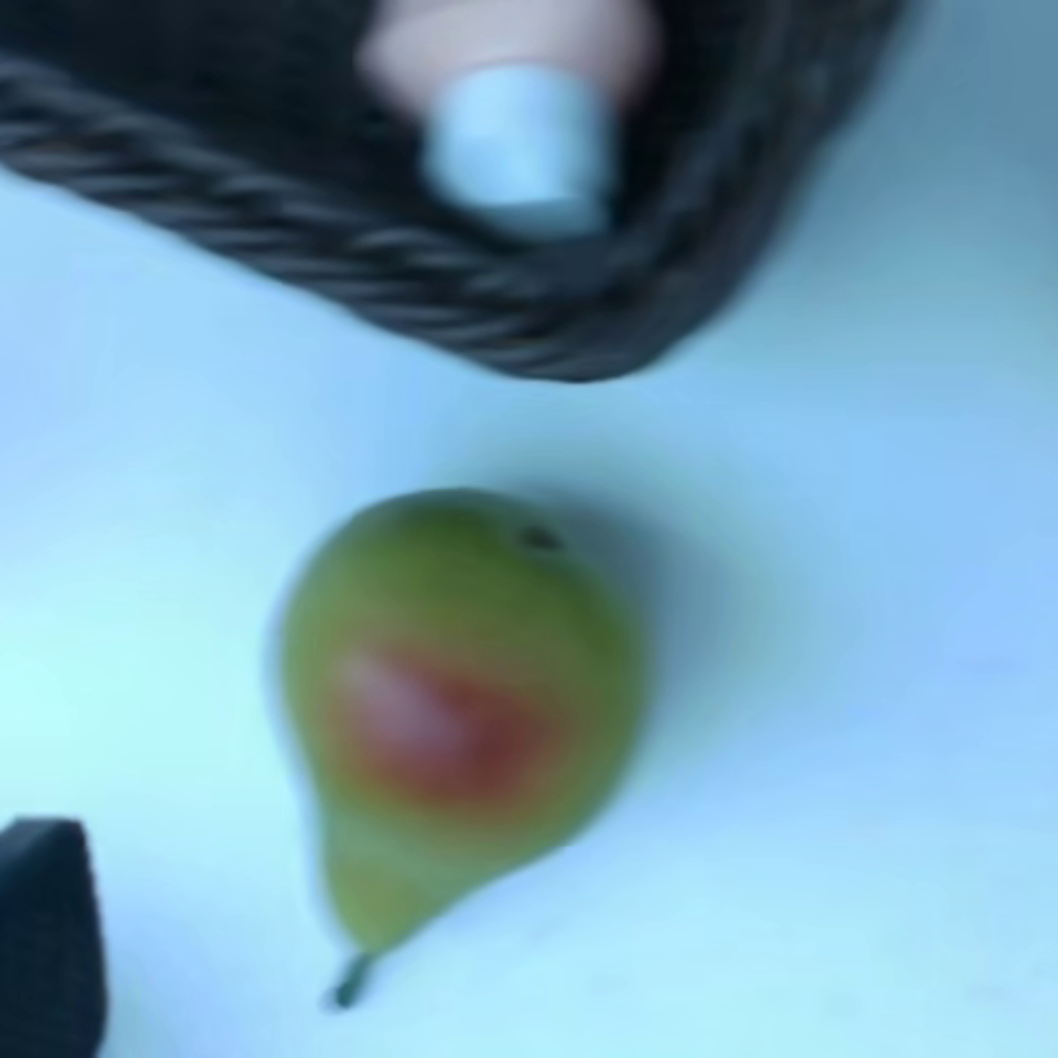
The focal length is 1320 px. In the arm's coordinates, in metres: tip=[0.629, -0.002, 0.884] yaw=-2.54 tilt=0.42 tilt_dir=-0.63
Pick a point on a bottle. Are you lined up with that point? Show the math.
Bottle: at (516, 87)
Going straight down, the gripper lands at: (695, 686)
Offset right in the image ≈ -0.026 m
Offset up in the image ≈ 0.102 m
Image right, in the arm's axes = (cos(yaw), sin(yaw)) = (cos(-2.54), sin(-2.54)) = (-0.824, -0.566)
Image up, in the arm's axes = (-sin(yaw), cos(yaw)) = (0.566, -0.824)
Move = offset right * image right + offset up * image up = -0.026 * (-0.824, -0.566) + 0.102 * (0.566, -0.824) = (0.079, -0.069) m
Target = tip + move = (0.629, -0.002) + (0.079, -0.069) = (0.708, -0.071) m
Length of the move = sqrt(0.079^2 + (-0.069)^2) = 0.105 m
Lined up (within 0.02 m)? 0.105 >= 0.02, so no
